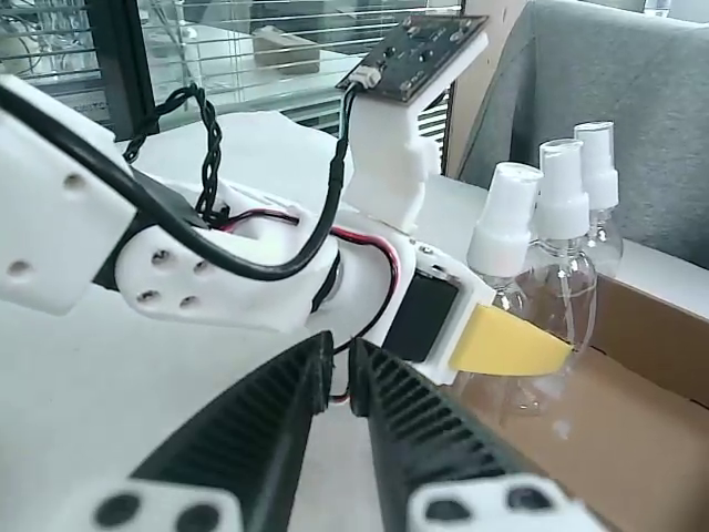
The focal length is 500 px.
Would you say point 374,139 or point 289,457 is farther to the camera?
point 374,139

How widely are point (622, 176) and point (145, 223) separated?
0.476 meters

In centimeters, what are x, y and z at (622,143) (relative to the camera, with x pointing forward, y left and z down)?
(47.3, -24.2, -11.6)

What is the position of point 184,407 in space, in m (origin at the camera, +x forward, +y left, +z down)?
(0.287, 0.104, 0.081)

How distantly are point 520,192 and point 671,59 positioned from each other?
323 millimetres

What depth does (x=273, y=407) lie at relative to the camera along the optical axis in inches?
4.04

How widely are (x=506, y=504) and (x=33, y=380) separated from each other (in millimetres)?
317

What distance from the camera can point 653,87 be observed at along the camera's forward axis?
43.7 centimetres

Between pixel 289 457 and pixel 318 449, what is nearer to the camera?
pixel 289 457

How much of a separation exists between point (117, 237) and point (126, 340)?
0.836 feet

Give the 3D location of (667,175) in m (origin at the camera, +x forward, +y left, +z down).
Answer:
(0.449, -0.270, -0.081)

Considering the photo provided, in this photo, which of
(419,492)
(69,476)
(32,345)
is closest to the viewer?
(419,492)

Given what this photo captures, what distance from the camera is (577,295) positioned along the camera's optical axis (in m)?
0.268

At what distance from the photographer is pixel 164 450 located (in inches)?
3.47

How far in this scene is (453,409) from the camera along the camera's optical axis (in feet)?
0.341

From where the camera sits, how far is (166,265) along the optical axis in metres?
0.120

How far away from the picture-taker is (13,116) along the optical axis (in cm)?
9.5

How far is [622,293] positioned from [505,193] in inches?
6.22

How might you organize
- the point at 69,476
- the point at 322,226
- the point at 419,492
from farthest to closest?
the point at 69,476 → the point at 322,226 → the point at 419,492

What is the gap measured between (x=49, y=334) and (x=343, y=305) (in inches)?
10.75

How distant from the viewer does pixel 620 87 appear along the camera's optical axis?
460mm

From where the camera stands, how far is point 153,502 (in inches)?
2.83

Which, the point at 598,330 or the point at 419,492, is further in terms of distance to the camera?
the point at 598,330
